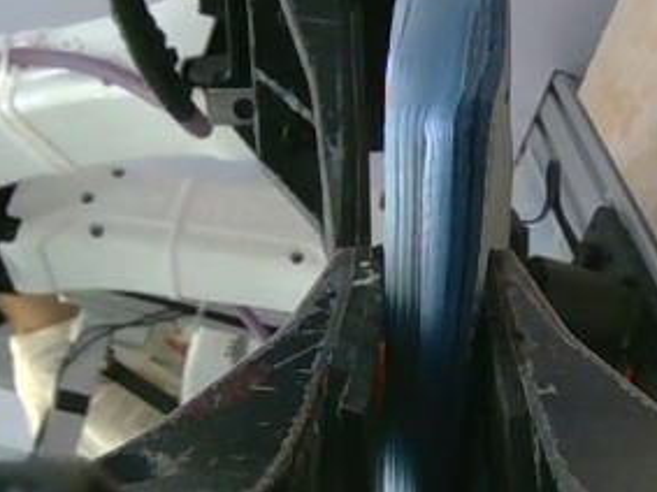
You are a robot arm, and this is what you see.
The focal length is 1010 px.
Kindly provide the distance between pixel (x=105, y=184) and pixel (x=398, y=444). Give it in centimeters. 42.5 cm
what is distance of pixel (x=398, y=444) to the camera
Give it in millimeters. 116 mm
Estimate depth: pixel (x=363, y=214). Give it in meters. 0.224 m
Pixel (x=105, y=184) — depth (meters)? 0.521 m
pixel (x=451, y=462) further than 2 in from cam yes
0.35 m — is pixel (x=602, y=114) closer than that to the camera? no
